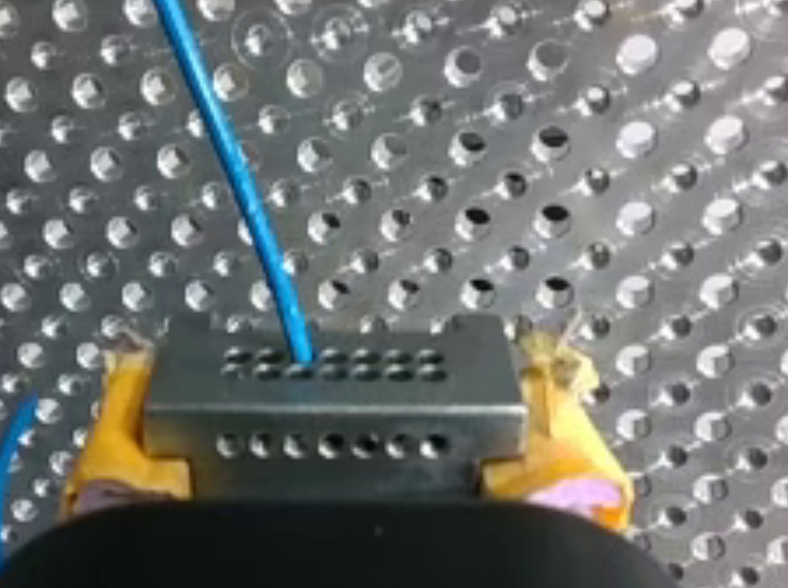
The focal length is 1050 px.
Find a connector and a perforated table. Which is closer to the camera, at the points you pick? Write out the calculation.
Connector: pixel (327, 376), depth: about 12.4 cm
Perforated table: pixel (726, 162), depth: about 24.9 cm
Comparison: 12.4 < 24.9
Closer to the camera: connector
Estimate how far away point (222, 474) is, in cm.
12.2
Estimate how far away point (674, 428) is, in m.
0.286
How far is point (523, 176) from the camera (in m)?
0.263
